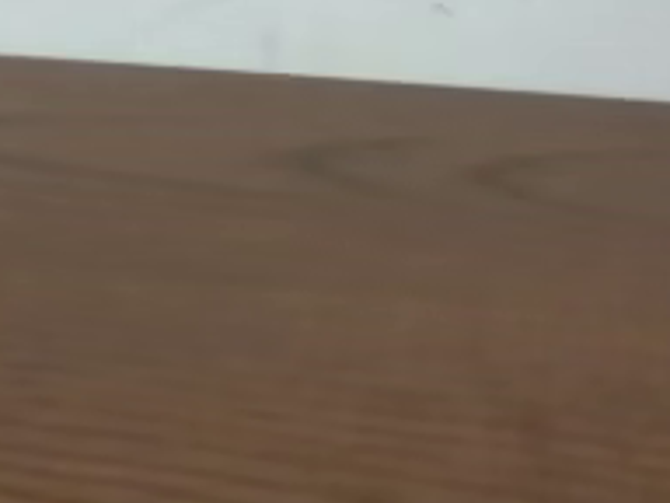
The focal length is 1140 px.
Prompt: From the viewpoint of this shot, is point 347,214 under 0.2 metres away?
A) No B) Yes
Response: A

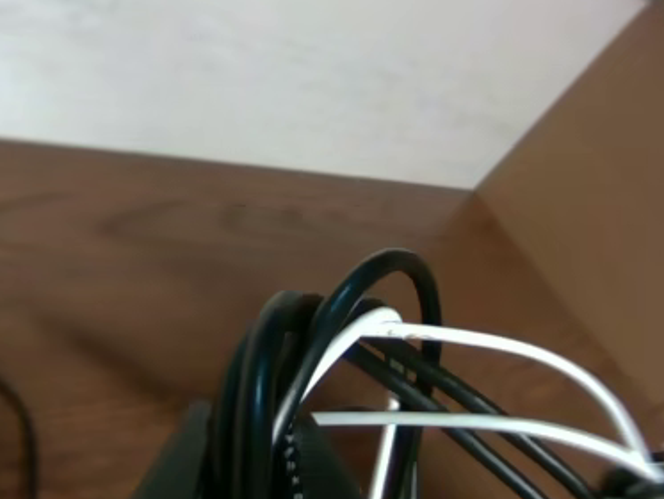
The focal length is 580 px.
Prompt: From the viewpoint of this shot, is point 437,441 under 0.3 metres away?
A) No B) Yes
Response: A

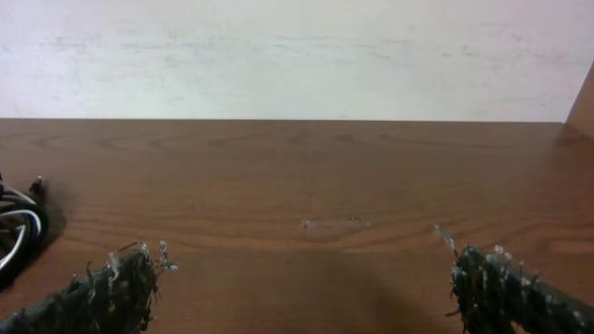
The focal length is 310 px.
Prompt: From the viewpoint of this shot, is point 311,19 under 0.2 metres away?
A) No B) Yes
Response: A

